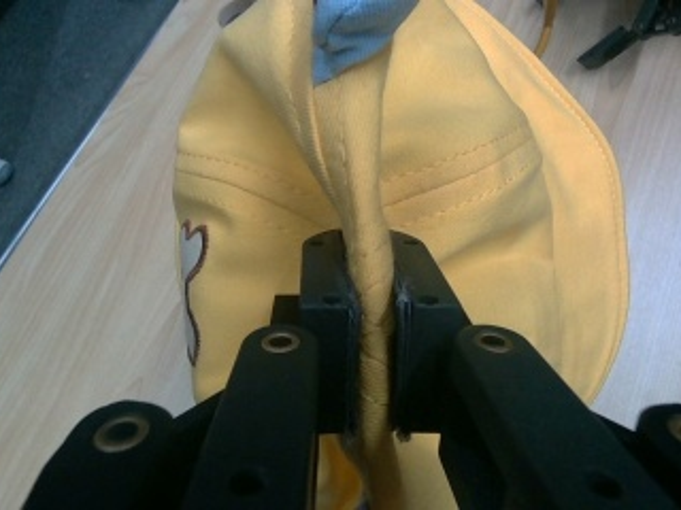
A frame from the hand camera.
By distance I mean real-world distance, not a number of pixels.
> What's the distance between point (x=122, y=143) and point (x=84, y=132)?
1.006 m.
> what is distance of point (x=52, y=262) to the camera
0.438 m.
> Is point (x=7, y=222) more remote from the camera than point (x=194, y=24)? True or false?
True.
